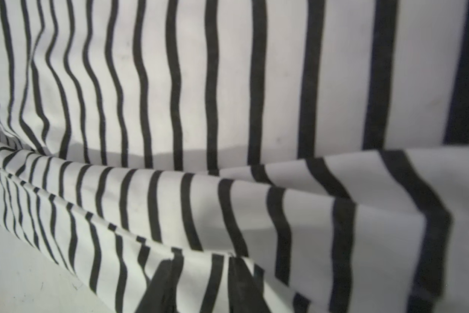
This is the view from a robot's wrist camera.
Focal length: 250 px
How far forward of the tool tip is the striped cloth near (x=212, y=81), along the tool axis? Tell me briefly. Around 3.7 cm forward.
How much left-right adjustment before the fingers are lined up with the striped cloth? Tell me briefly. 0.6 cm to the right.
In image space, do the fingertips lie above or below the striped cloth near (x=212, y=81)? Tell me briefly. In the image, the fingertips are below the striped cloth near (x=212, y=81).
